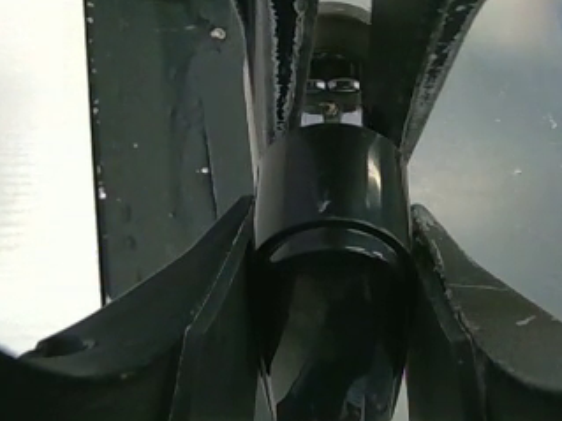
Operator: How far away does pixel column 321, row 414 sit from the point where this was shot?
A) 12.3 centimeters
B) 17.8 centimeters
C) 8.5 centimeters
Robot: A)
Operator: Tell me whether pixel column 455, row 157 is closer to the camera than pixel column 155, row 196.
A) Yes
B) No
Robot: B)
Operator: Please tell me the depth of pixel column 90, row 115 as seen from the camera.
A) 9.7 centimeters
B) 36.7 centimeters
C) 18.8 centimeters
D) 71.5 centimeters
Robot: B)
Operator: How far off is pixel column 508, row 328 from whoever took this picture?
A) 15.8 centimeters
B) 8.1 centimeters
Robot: B)
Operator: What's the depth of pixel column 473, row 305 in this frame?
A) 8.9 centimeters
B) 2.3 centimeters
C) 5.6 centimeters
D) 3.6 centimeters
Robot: A)
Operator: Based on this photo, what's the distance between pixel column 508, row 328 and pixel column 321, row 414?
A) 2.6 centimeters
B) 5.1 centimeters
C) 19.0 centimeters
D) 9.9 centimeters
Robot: B)
